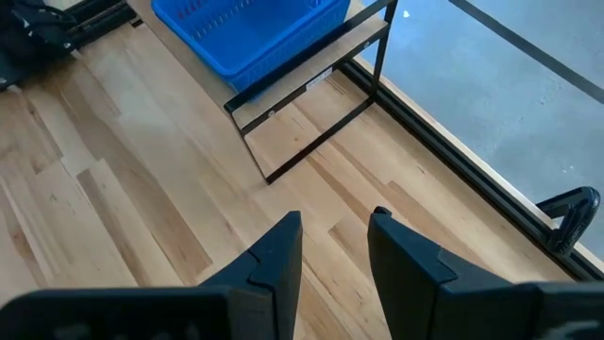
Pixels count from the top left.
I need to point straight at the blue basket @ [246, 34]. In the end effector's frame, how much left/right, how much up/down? left by 0.077 meters, then up by 0.077 meters
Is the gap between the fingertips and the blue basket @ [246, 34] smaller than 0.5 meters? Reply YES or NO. YES
